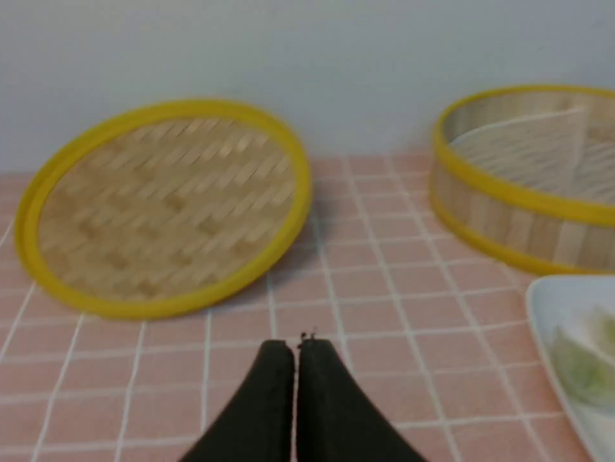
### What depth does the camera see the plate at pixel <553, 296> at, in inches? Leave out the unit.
16.6

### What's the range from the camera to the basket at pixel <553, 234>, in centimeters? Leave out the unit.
44.3

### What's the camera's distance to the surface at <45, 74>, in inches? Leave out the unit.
21.6

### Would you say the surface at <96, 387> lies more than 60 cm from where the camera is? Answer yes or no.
no

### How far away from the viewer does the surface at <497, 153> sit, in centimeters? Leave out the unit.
55.0

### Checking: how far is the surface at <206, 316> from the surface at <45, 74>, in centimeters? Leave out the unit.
30.6

